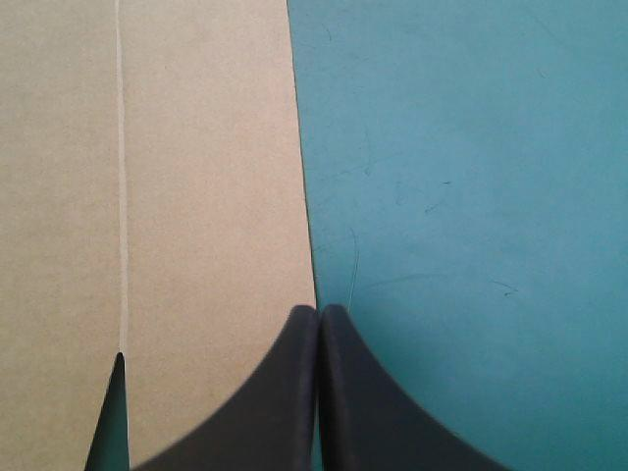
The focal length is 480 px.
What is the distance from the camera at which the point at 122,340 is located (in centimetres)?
25.3

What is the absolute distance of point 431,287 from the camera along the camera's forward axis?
24.8 centimetres

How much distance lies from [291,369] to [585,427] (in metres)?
0.209

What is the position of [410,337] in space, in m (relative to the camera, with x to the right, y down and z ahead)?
(0.049, 0.063, 0.244)

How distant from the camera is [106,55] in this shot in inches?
11.16

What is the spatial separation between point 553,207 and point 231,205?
0.168 meters

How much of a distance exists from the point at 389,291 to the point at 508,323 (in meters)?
0.060

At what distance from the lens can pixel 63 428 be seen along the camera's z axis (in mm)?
246

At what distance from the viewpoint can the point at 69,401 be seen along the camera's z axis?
9.78 inches

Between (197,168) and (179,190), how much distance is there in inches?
0.63

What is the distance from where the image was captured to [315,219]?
258 millimetres

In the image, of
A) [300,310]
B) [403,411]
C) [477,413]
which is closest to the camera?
[403,411]

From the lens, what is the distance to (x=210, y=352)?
24.8 cm

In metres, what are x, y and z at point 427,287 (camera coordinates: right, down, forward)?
(0.058, 0.038, 0.248)

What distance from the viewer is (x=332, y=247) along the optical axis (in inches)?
10.04

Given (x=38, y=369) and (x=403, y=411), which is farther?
(x=38, y=369)

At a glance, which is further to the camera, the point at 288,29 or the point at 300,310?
the point at 288,29
